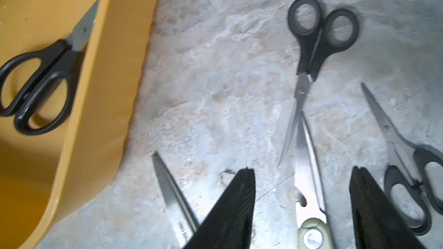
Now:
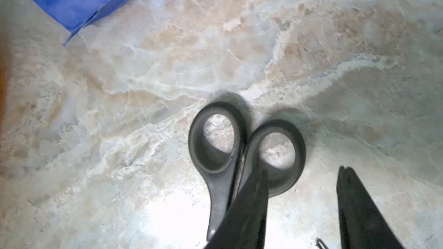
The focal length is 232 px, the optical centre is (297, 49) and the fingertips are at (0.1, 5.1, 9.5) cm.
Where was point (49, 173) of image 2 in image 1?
[190, 34]
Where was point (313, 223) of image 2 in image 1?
[360, 73]
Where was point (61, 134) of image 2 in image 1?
[200, 10]
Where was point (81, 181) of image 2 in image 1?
[212, 40]
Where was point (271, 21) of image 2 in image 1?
out of view
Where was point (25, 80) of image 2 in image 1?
out of view
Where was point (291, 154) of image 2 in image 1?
[348, 32]
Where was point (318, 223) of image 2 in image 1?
[363, 73]
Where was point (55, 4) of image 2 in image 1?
out of view
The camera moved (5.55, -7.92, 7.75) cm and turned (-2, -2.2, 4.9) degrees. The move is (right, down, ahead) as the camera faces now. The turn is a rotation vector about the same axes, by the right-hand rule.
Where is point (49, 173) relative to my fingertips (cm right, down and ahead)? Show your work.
Same point in image 1: (190, 34)
Lens distortion: small
Corrected for the turn = (190, 34) rotated by (2, 2.2, -4.9) degrees = (199, 35)
Parallax in x = 199 - 49 = 150 px
Pixels from centre = 199 - 297 = -98 px
Depth = (focal length * move right - pixels from centre * move ahead) / parallax = (232 * 5.55 - (-98) * 7.75) / 150 = (1287.6 - (-759.5)) / 150 = 2047.1 / 150 = 13.6 cm
Right of the camera: about -14.7 cm
Down from the camera: about 6.8 cm
From the fingertips = (right, down, depth) - fingertips = (-14.7, 6.8, 13.6) - (0.1, 5.1, 9.5) = (-14.8, 1.7, 4.1) cm
Between the fingers? no
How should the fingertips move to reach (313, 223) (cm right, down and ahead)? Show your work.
Same point in image 1: (360, 73)
Lens distortion: small
Corrected for the turn = (360, 73) rotated by (2, 2.2, -4.9) degrees = (371, 59)
Parallax in y = 59 - 223 = -164 px
Pixels from centre = 59 - 49 = 10 px
Depth = (focal length * move down - pixels from centre * move ahead) / parallax = (232 * (-7.92) - 10 * 7.75) / (-164) = (-1837.44 - 77.5) / (-164) = -1914.94 / (-164) = 11.7 cm
Right of the camera: about 0.8 cm
Down from the camera: about 8.2 cm
From the fingertips = (right, down, depth) - fingertips = (0.8, 8.2, 11.7) - (0.1, 5.1, 9.5) = (0.7, 3.1, 2.2) cm
Between the fingers? no
